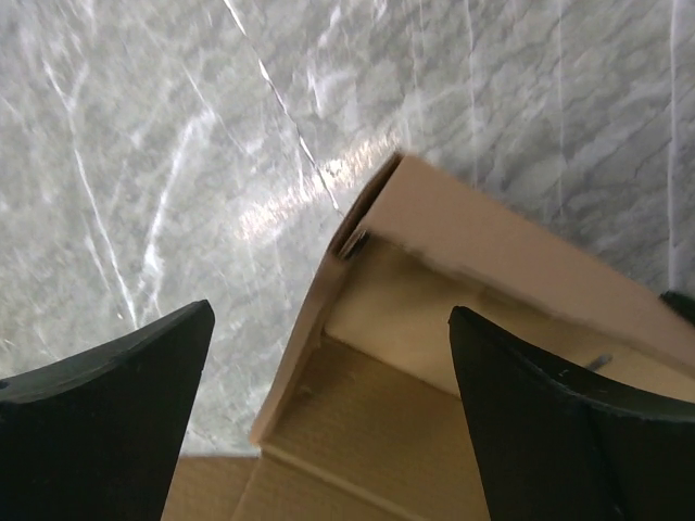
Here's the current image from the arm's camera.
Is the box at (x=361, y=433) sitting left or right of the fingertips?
Right
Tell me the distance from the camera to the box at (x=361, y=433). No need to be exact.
About 18 centimetres
